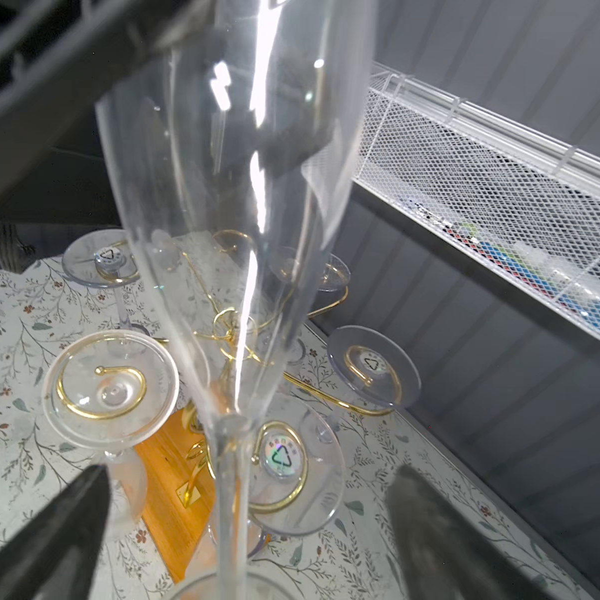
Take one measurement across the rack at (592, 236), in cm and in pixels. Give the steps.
True span ~ 16.8 cm
Edge pixels: (511, 282), (569, 145)
Span in the image = sqrt((569 - 511)**2 + (282 - 145)**2) = 149 px
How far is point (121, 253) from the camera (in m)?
0.286
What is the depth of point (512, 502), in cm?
58.6
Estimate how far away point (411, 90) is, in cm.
49.0
